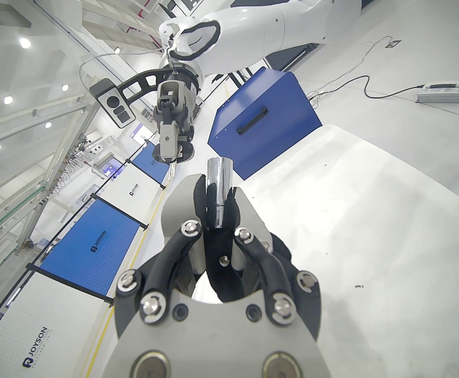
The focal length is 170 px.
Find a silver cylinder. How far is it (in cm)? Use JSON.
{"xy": [219, 168], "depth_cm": 12.7}
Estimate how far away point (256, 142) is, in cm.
72.1
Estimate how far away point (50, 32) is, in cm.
305.1
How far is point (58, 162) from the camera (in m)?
4.768
